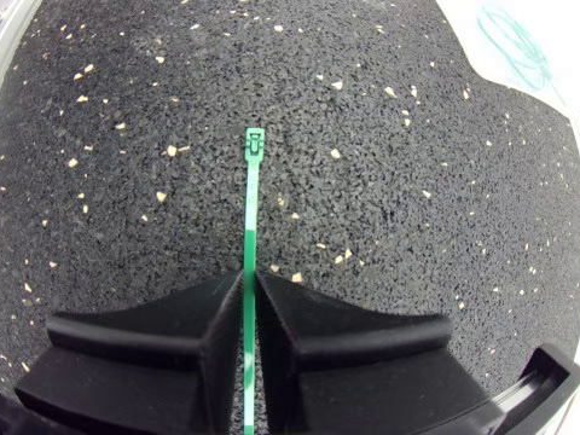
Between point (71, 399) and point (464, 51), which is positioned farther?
point (464, 51)

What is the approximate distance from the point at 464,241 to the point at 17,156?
0.882 feet

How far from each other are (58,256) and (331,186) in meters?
0.141

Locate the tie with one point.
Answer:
[253, 207]

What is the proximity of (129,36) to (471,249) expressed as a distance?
0.784 ft

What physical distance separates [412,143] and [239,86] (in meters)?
0.095

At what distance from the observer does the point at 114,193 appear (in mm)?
109

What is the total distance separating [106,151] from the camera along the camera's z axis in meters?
0.111

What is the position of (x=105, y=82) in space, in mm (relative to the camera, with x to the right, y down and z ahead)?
(-100, -75, 113)

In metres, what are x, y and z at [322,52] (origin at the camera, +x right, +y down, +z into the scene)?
(0.021, -0.091, 0.133)

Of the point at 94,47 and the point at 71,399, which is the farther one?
the point at 94,47

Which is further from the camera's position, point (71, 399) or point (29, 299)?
point (29, 299)

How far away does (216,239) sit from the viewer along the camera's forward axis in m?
0.115

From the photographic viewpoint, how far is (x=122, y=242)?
0.355 feet

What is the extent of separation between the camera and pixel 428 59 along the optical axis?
0.146m

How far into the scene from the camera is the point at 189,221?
114 millimetres

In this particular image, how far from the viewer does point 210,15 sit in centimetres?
12.6

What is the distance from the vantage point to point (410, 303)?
12.5 cm
